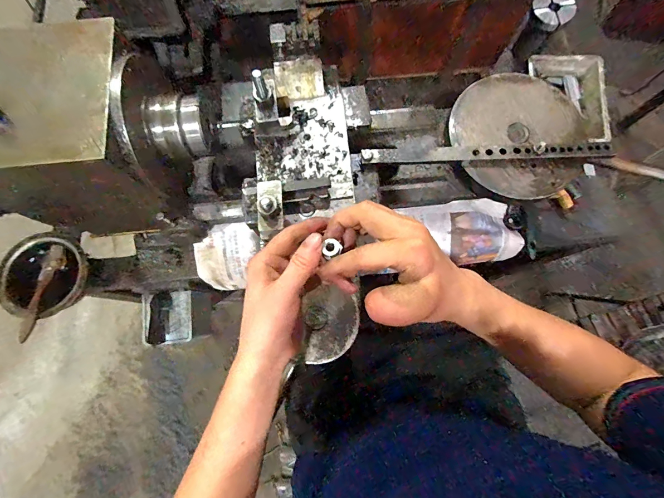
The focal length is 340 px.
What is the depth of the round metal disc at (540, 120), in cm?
46.6
